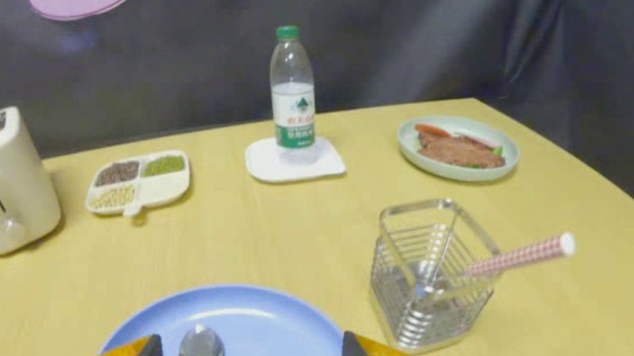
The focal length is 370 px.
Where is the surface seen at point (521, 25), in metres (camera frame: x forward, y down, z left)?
(0.780, -0.450, -0.545)

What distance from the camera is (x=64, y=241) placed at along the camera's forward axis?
1.337ft

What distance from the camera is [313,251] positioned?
1.309 feet

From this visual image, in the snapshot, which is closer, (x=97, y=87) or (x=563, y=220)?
(x=563, y=220)

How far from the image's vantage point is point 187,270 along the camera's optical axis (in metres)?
0.372

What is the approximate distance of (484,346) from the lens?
27.4 centimetres

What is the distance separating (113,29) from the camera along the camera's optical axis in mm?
587

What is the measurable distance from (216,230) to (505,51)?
85.3cm

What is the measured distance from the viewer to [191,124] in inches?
29.07

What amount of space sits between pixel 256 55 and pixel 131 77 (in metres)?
0.256

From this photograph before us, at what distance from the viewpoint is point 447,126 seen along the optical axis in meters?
0.642

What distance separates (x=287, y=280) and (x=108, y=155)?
49.1 cm

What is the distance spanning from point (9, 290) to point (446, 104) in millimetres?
912

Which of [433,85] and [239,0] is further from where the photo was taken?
[433,85]

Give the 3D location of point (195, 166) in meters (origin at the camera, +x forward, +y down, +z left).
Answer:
(0.580, -0.022, 0.196)

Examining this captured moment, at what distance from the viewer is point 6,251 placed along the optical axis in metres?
0.368

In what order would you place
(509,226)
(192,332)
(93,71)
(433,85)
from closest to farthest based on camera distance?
(192,332) → (509,226) → (93,71) → (433,85)

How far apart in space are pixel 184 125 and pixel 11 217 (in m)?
0.436

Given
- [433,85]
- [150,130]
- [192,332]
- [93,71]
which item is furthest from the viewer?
[433,85]

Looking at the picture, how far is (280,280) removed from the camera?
36.2 cm

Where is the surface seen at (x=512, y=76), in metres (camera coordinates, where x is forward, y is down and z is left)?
(0.863, -0.310, -0.530)

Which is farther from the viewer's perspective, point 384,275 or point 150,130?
point 150,130

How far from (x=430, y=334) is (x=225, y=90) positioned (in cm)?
63.6
